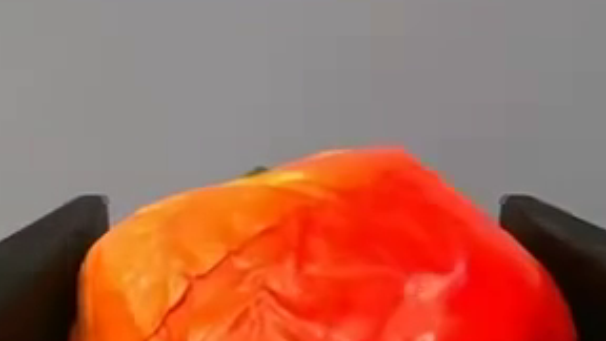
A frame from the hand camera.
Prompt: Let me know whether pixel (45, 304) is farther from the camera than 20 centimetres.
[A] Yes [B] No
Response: B

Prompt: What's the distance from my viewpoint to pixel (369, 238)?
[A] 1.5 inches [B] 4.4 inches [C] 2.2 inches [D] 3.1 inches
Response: D

